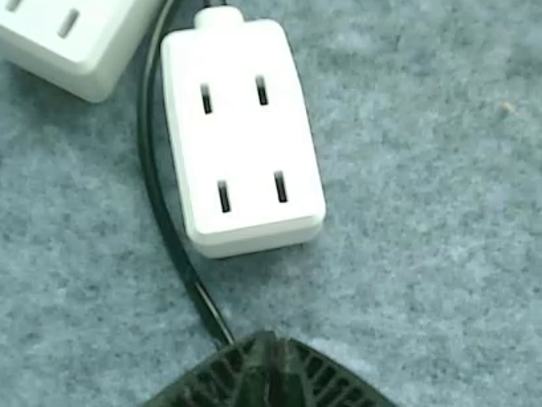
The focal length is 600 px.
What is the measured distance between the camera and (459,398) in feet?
0.436

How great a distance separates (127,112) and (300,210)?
54 mm

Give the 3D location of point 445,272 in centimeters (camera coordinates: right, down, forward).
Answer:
(4.2, 1.6, 14.0)

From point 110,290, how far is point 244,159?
4.5 cm

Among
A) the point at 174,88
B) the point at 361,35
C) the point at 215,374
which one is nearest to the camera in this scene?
the point at 215,374

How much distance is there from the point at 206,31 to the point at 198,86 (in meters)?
0.014

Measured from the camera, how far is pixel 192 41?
0.135m

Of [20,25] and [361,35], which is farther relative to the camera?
[361,35]

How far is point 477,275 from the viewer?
0.458 feet

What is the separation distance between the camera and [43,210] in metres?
0.145

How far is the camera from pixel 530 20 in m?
0.156

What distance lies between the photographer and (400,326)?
0.137 m

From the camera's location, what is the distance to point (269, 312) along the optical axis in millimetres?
138

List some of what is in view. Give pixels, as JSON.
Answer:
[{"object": "black cord", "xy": [155, 198]}]

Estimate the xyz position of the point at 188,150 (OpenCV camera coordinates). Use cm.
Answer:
(-1.7, -1.1, 12.8)

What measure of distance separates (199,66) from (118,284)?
53 mm

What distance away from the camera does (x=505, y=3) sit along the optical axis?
158mm

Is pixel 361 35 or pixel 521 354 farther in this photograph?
pixel 361 35
